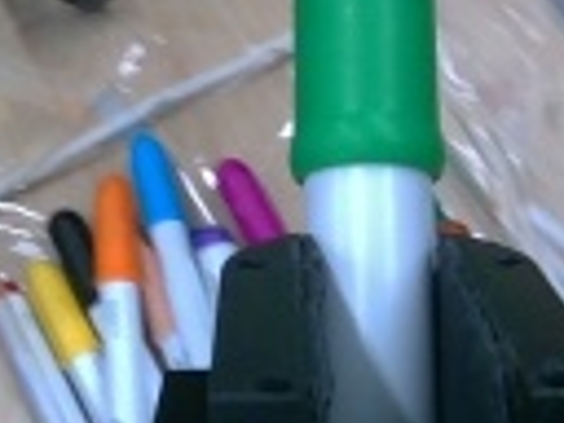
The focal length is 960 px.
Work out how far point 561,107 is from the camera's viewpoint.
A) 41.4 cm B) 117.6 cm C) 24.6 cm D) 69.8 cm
A) 41.4 cm
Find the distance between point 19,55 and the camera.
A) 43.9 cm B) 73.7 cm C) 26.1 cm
A) 43.9 cm
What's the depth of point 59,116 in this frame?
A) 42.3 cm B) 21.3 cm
A) 42.3 cm
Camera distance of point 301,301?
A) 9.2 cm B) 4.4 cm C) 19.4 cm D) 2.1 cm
A) 9.2 cm
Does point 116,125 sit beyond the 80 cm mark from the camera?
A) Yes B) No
B) No
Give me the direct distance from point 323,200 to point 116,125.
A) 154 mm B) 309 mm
B) 309 mm
